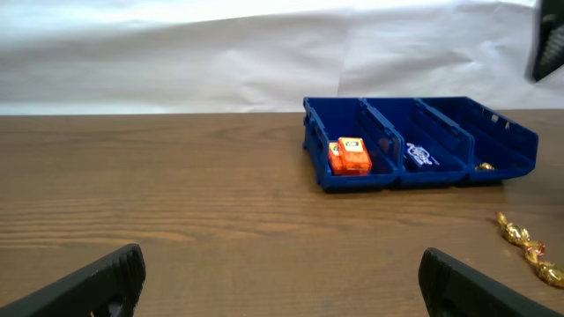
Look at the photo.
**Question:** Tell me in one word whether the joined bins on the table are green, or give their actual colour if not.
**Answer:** Blue

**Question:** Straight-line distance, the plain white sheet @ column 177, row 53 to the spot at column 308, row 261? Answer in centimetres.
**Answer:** Roughly 44.3 cm.

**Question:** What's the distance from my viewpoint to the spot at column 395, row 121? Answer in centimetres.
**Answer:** It's about 49.7 cm away.

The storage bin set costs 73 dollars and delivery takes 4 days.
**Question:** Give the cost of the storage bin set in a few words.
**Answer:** 73 dollars

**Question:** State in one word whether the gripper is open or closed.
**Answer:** Open

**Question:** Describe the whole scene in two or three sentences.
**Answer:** A brown wood-grain tabletop stands in front of a wrinkled white backdrop. Three joined blue bins sit toward the back right, with small wrapped or packaged items inside them, and a shiny gold wrapped item lies on the table at the right. Two dark gripper fingers show at the bottom of the view, spread apart.

